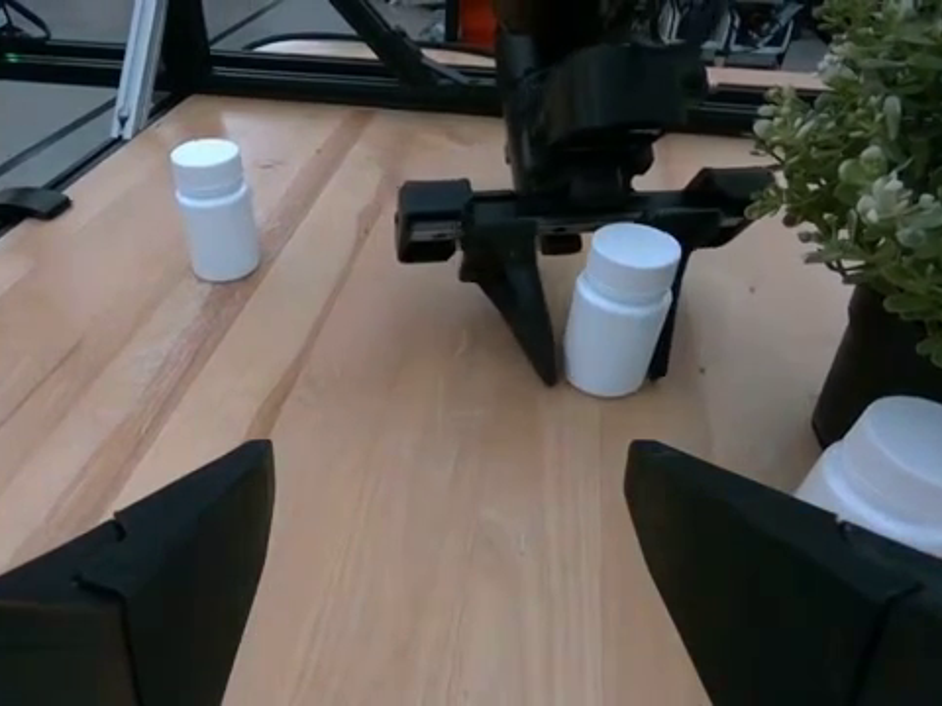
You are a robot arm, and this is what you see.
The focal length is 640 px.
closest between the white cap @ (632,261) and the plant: The plant.
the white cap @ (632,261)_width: 33 mm.
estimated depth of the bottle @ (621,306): 261 mm.
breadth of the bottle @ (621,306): 38 mm.
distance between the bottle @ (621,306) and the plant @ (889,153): 102 mm.
